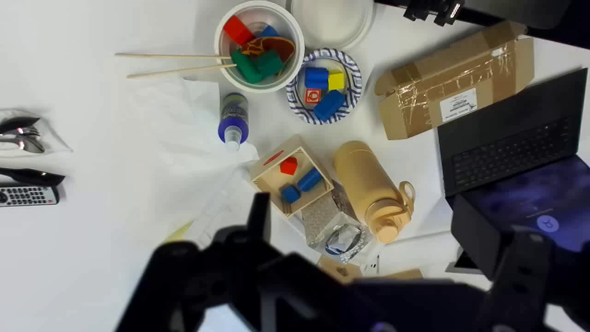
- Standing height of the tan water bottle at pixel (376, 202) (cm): 24
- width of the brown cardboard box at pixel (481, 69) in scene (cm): 15
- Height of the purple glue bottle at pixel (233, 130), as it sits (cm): 18
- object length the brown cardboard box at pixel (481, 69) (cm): 31
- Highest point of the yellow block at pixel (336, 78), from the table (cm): 3
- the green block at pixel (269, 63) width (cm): 4
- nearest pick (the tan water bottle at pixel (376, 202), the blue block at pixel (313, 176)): tan water bottle
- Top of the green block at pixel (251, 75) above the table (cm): 5
